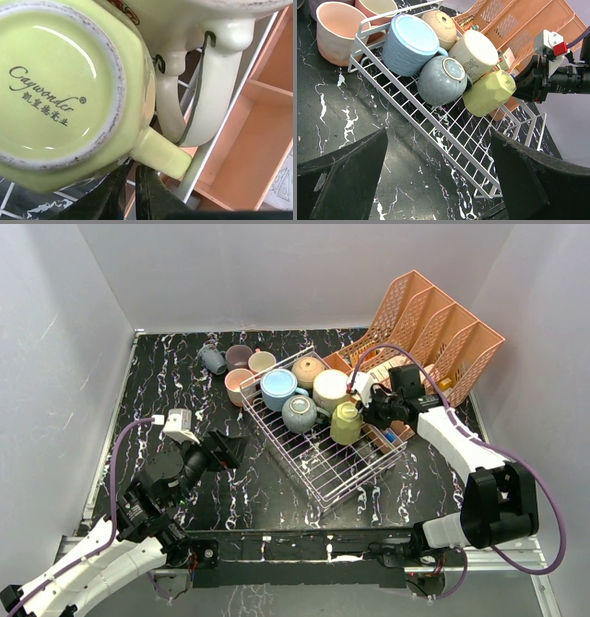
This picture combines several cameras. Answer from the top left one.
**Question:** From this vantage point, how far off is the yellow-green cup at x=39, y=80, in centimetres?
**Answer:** ~8.1 centimetres

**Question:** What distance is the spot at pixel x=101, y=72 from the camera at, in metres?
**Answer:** ~0.083 metres

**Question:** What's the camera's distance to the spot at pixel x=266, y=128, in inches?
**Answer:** ~8.0 inches

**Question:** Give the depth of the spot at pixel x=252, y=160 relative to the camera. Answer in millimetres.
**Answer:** ~202 millimetres

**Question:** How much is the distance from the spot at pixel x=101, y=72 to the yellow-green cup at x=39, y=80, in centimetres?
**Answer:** ~1.7 centimetres

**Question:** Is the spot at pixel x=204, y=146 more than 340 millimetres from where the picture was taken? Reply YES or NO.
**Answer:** NO

